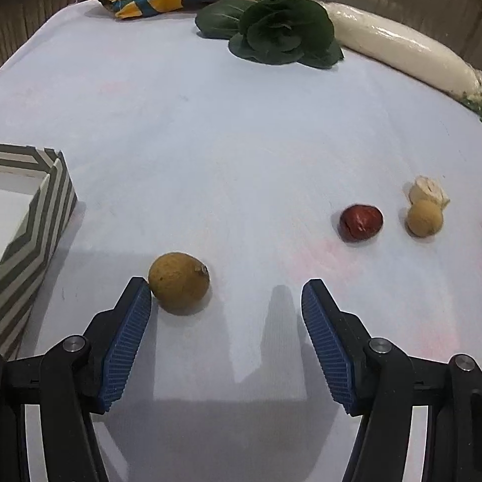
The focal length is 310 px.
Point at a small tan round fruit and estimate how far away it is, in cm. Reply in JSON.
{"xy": [177, 277], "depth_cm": 11.7}
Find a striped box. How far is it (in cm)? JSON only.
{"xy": [10, 295], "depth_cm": 9.6}
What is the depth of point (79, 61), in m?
0.254
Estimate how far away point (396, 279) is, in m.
0.154
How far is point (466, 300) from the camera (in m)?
0.150
